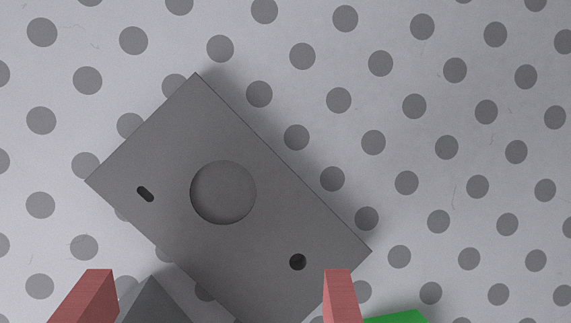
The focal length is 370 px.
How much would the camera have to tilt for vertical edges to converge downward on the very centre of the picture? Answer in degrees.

9°.

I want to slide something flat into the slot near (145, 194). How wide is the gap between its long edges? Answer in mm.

5 millimetres.

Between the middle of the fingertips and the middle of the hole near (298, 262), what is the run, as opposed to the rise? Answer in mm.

41 millimetres.

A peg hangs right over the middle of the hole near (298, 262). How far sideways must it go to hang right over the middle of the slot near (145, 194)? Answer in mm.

91 millimetres.

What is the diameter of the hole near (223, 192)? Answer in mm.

36 millimetres.

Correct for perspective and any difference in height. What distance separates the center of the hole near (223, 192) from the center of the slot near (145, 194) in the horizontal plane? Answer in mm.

40 millimetres.

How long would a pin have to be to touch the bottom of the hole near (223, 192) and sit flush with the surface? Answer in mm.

3 millimetres.

